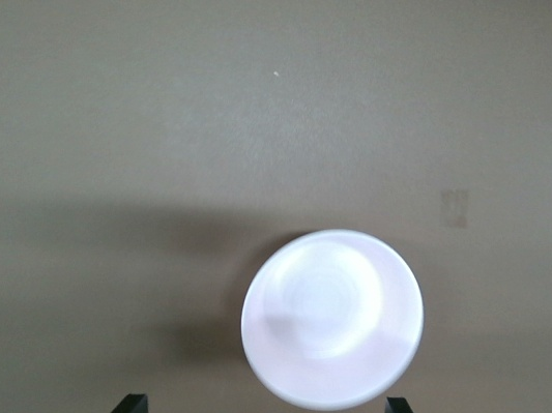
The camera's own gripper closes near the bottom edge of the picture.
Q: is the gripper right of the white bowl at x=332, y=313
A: no
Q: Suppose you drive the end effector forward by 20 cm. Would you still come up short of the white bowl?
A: no
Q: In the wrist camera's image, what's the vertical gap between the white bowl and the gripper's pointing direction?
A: Estimate: 0.8 cm up.
